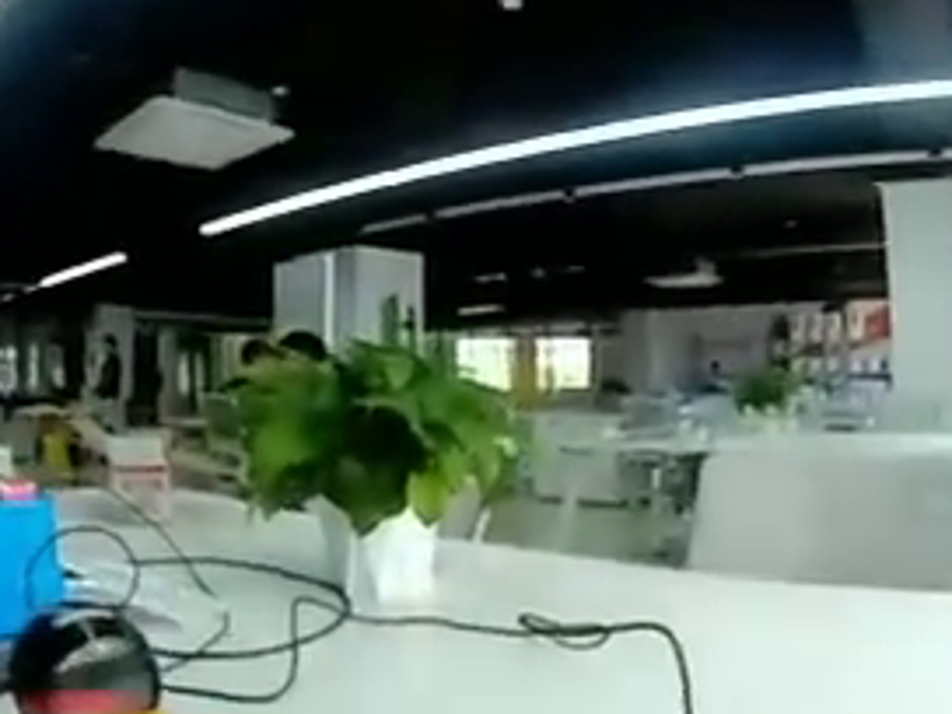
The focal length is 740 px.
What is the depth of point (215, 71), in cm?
344.9
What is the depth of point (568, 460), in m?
4.504
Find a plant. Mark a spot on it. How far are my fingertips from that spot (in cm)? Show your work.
Where the fingertips would meet: at (556, 678), depth ≈ 12.8 cm
Plant: at (383, 432), depth ≈ 79.2 cm
Ahead = object depth - fingertip depth = 79.2 - 12.8 = 66.4 cm
Right of the fingertips ≈ -13.2 cm
Down from the fingertips ≈ 0.5 cm
Total distance = sqrt(ahead^2 + right^2 + down^2) = sqrt(66.4^2 + (-13.2)^2 + 0.5^2) = 67.7 cm
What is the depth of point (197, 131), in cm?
382.5
